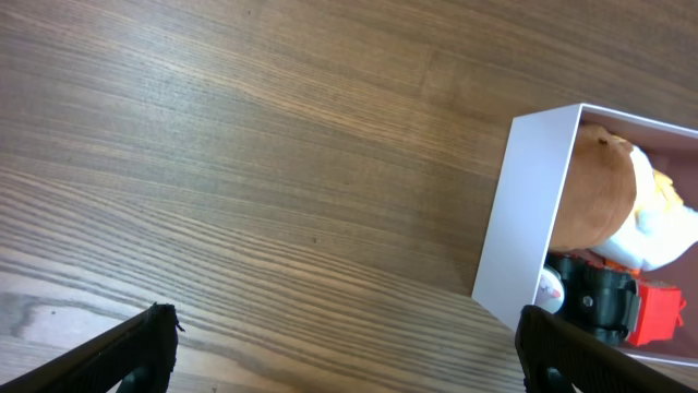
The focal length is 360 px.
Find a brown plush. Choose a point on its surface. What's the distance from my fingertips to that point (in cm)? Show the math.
Where the fingertips would meet: pixel (346, 322), depth ≈ 9.5 cm
Brown plush: pixel (600, 191), depth ≈ 28.0 cm
Forward = object depth − fingertip depth = 28.0 − 9.5 = 18.5 cm
Right of the fingertips ≈ 20.1 cm
Down from the fingertips ≈ -3.8 cm
Straight-line distance = √(forward² + right² + down²) = √(18.5² + 20.1² + (-3.8)²) = 27.6 cm
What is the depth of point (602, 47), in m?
0.362
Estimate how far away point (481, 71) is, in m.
0.349
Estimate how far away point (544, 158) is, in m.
0.296
